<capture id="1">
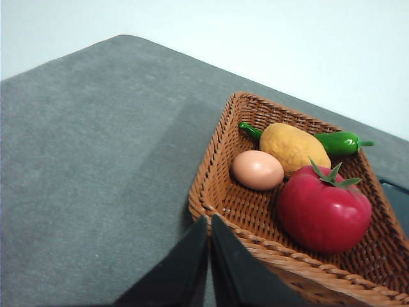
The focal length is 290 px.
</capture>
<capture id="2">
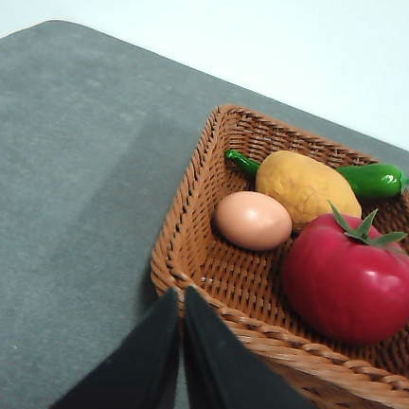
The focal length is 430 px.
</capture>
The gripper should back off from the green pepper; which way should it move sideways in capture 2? left
